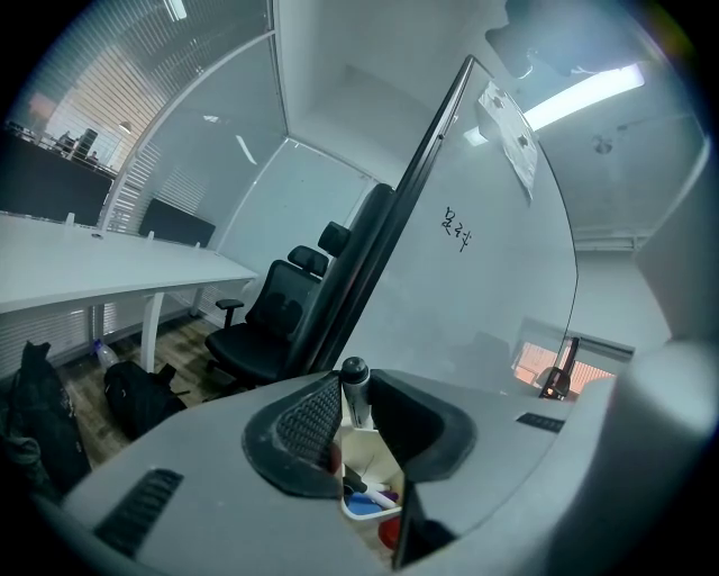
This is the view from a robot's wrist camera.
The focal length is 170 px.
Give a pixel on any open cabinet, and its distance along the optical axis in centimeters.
No open cabinet in this image
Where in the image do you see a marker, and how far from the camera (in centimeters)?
(356,388), 9.7 centimetres
